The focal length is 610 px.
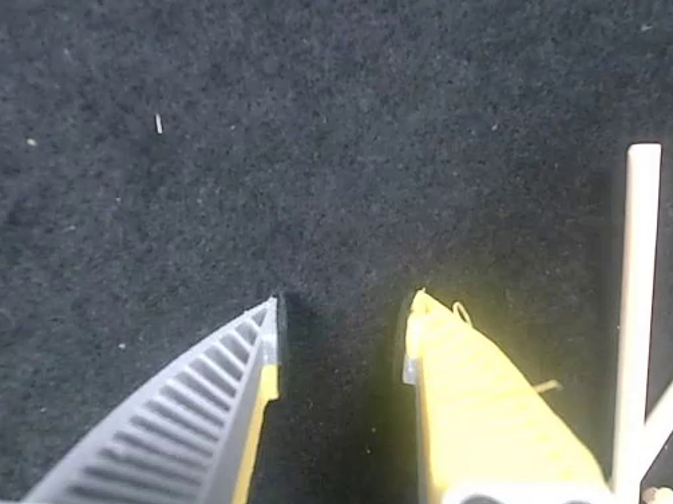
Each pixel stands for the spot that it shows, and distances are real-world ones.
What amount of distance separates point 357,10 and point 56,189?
0.076 metres

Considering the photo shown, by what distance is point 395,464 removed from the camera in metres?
0.149

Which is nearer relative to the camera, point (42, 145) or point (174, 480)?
point (174, 480)

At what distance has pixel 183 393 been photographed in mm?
91

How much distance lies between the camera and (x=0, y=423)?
14.0 centimetres

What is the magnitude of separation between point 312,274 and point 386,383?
0.032 meters

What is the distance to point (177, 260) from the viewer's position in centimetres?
13.8

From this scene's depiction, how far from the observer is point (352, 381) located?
0.145m

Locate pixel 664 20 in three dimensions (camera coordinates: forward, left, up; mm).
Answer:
(135, -74, 52)

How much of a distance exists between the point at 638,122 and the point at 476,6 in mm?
46

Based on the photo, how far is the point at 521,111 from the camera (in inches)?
5.36

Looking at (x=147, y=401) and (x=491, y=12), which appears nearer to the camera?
(x=147, y=401)

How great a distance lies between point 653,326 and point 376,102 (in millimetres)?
86

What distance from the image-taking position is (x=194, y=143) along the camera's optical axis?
13.4cm

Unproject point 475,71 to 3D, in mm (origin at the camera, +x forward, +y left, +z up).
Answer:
(134, -31, 40)

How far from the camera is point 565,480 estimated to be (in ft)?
0.269

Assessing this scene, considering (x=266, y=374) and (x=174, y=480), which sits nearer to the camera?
(x=174, y=480)

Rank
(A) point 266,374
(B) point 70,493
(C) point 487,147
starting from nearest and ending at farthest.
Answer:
(B) point 70,493
(A) point 266,374
(C) point 487,147

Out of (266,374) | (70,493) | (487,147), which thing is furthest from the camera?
(487,147)

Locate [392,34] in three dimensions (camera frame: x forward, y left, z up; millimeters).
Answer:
(133, -12, 48)

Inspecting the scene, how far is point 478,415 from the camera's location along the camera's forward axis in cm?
9.5

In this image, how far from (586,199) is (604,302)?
25mm
